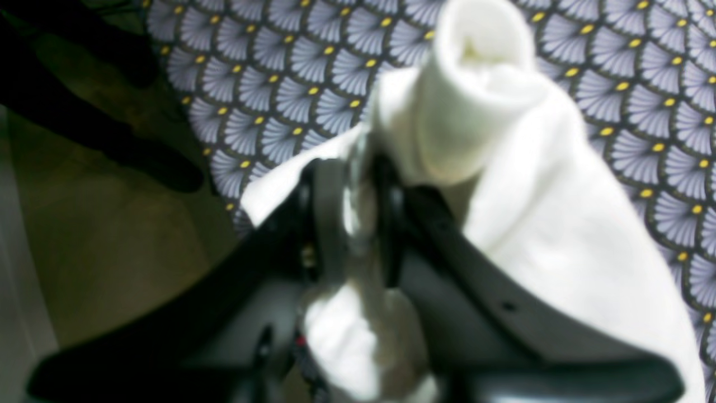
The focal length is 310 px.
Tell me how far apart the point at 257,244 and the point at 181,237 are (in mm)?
1094

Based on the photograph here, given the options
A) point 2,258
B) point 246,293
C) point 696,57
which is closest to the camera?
point 246,293

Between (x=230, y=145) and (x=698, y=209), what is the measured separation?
0.866ft

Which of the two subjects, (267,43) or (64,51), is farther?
(64,51)

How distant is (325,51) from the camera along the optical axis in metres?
0.189

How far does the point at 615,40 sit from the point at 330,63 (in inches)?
6.40

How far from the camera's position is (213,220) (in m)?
1.003

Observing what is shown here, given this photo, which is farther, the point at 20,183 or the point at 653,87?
the point at 20,183

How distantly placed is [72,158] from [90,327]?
587 millimetres

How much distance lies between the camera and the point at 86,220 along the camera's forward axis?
41.10 inches

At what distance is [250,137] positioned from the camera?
0.621 ft

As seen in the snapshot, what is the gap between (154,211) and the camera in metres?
1.024

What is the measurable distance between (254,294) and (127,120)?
1.307 meters

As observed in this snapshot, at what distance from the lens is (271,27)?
0.633ft

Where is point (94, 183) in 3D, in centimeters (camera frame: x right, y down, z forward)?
(-91.5, -6.3, 105.2)

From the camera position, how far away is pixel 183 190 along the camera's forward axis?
1.008 m

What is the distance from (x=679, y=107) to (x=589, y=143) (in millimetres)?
51

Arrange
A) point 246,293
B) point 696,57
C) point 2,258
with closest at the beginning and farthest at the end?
1. point 246,293
2. point 696,57
3. point 2,258

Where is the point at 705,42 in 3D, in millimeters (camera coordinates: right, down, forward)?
(191, -88, 164)

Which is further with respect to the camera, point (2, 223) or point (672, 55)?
point (2, 223)

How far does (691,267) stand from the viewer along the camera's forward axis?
0.158 metres

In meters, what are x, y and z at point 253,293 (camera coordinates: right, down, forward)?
(-0.021, 0.018, 0.061)

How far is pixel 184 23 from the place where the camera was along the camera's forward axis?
19.9 centimetres
